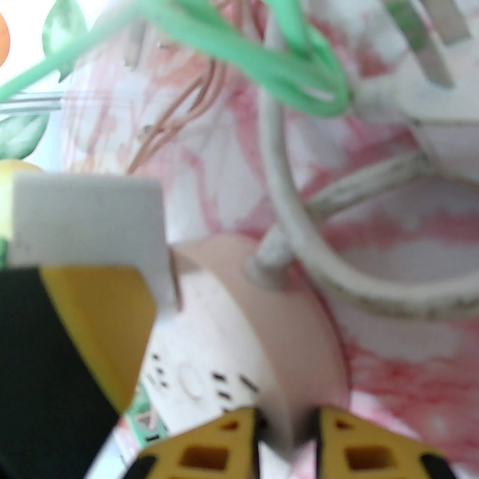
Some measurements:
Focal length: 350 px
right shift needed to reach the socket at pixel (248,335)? No.
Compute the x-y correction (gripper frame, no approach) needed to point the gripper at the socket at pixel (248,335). Left 1.3 centimeters / up 2.5 centimeters.
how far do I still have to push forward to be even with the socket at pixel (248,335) 1.2 centimeters.
